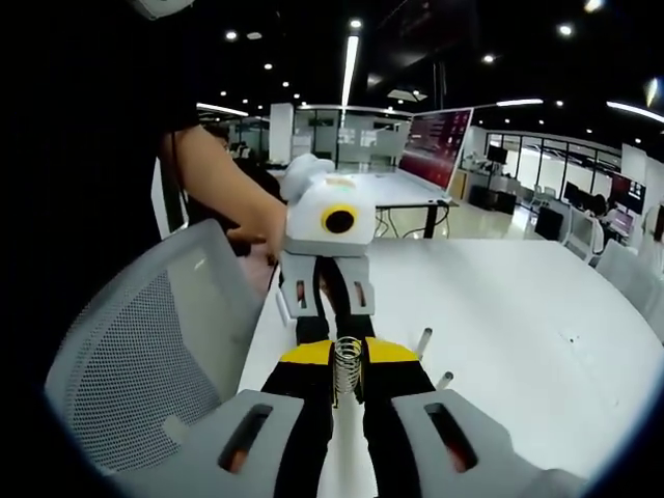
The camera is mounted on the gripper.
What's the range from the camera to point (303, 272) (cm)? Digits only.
18.1
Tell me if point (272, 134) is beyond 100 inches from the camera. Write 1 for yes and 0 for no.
1
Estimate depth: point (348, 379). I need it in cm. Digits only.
11.3
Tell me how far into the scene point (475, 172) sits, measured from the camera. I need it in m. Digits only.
4.039
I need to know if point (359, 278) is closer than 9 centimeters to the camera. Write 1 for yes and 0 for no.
0
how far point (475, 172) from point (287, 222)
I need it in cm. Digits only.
516.9
